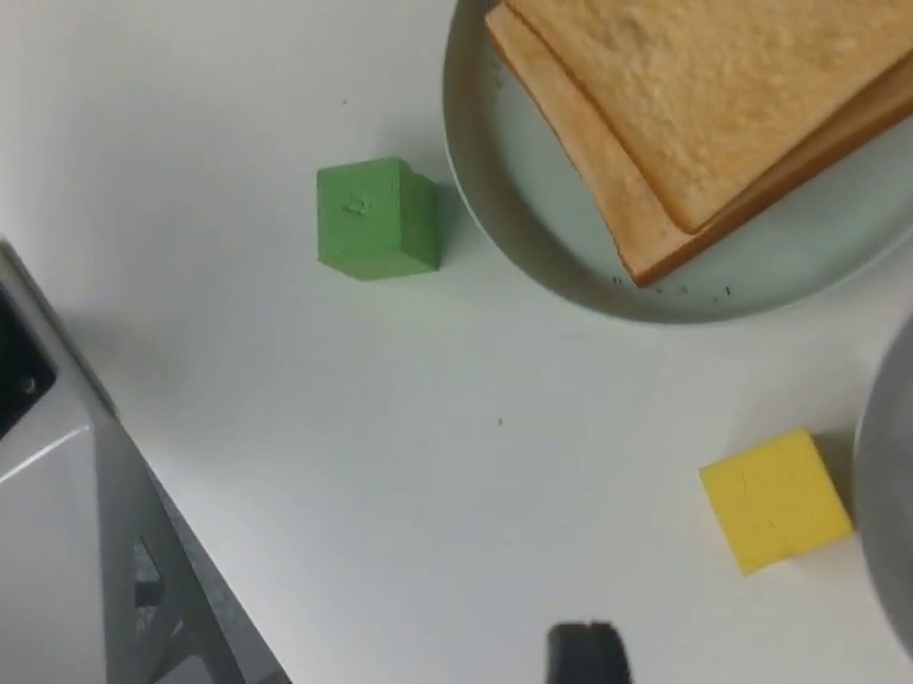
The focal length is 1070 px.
If the robot picked up the yellow block at x=769, y=486, it would carry it to the green cube at x=379, y=226 by moving it to the left in the frame.
Considering only the image's vertical axis, the way the yellow block at x=769, y=486 lies from the green cube at x=379, y=226 is down.
